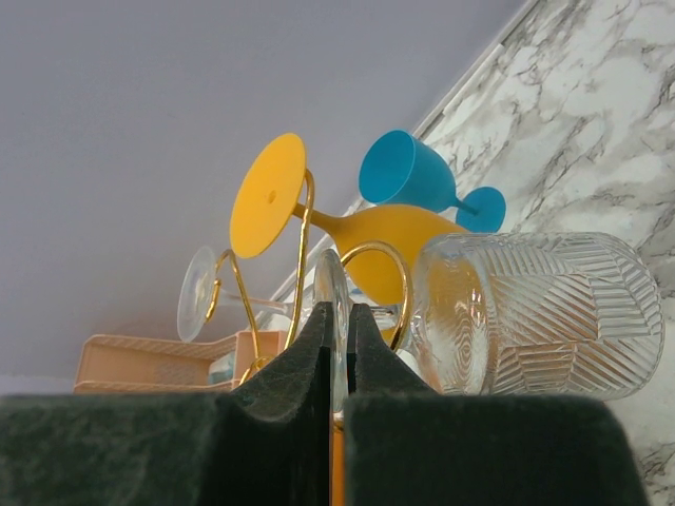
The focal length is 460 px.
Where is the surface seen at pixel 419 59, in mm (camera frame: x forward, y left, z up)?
(644, -117, 275)

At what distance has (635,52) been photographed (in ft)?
1.516

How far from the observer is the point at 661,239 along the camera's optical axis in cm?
39.4

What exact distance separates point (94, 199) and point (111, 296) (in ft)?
0.736

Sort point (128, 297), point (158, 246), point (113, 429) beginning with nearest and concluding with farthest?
point (113, 429) < point (158, 246) < point (128, 297)

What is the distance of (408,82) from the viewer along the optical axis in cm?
66.7

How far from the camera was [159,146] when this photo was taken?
0.642 meters

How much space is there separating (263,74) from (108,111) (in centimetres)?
19.8

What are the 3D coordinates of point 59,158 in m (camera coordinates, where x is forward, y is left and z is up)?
(0.614, 0.361, 0.123)

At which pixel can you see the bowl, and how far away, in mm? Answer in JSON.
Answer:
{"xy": [547, 316], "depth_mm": 164}

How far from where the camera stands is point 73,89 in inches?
21.89

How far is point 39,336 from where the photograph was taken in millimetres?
858

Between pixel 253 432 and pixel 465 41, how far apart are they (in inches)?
27.66

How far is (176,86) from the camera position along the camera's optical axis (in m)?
0.589

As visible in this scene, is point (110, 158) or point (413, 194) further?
point (110, 158)

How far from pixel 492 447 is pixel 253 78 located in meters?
0.637

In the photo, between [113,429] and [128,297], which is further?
[128,297]

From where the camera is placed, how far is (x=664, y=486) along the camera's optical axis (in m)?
0.344
